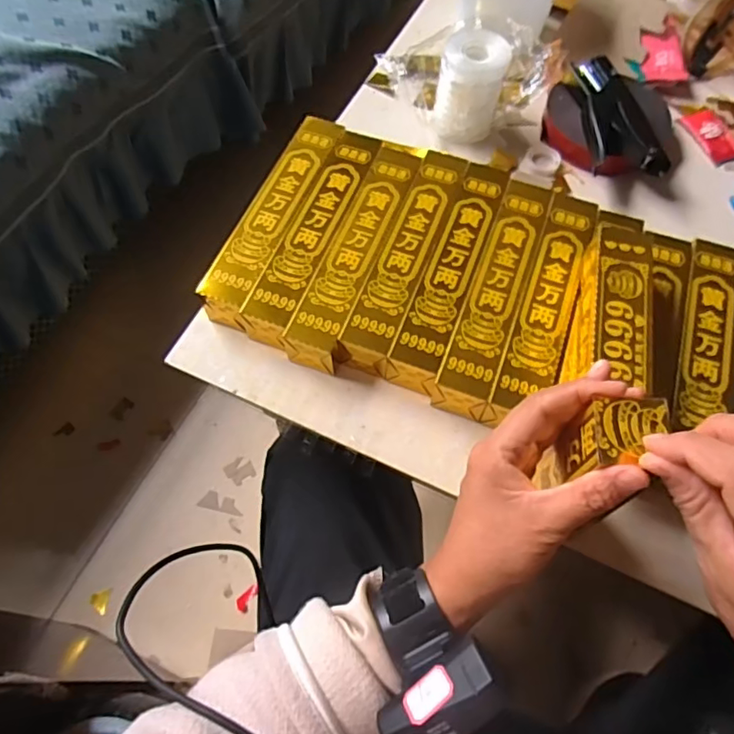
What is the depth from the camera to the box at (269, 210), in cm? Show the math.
Edge pixels: (319, 118), (212, 321)
Physical span parallel to the image plane ≈ 22.0 cm
Span in the image = √((319 - 212)² + (321 - 118)²) = 229 px
Focal length ≈ 550 px
Depth = focal length × physical span / span in the image = 550 × 22.0 / 229 = 52.8 cm
